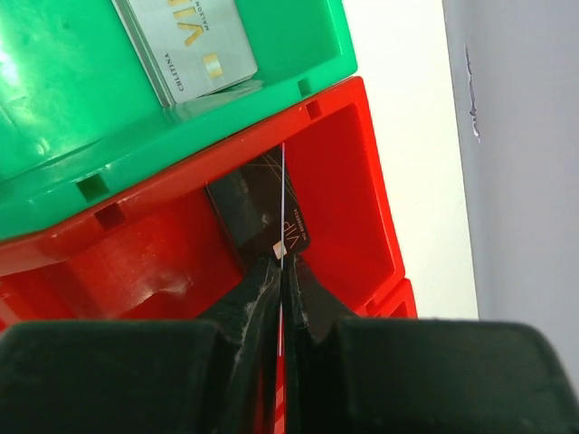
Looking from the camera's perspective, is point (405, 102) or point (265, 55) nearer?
point (265, 55)

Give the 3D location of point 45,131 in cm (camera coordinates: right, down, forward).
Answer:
(-10.7, -3.7, 15.5)

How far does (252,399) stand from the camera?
59 mm

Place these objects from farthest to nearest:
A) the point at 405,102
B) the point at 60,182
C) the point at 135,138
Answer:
the point at 405,102, the point at 135,138, the point at 60,182

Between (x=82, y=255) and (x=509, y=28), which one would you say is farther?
(x=509, y=28)

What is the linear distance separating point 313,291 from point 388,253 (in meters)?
0.114

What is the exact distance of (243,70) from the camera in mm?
195

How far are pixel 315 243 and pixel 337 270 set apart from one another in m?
0.028

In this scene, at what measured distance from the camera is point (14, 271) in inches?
4.21

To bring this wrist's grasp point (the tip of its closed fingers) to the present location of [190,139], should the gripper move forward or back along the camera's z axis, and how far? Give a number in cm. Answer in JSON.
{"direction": "back", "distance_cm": 2.9}

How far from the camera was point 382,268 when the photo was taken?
0.673 ft

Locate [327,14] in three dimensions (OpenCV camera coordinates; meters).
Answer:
(0.017, -0.084, 0.148)

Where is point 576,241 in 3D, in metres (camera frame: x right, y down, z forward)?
(0.305, 0.029, 0.370)

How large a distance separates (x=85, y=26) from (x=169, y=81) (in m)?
0.041

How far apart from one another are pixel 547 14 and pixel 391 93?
0.495 feet

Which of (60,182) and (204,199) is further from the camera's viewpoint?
(204,199)

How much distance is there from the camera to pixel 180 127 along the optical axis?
118 millimetres

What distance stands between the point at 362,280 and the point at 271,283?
116 millimetres

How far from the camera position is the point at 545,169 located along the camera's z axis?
14.19 inches

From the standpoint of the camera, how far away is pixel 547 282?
416 mm

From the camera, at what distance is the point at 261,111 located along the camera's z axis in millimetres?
136

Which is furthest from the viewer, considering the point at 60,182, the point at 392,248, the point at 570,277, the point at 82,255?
the point at 570,277

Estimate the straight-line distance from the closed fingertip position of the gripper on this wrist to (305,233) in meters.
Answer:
0.094

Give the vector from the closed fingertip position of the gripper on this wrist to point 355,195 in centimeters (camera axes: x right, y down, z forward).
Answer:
(3.9, -2.9, 4.2)

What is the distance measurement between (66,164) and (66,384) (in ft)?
0.427

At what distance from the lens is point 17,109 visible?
14.8cm

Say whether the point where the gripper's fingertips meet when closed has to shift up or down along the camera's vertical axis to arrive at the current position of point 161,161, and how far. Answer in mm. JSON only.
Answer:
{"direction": "up", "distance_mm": 36}
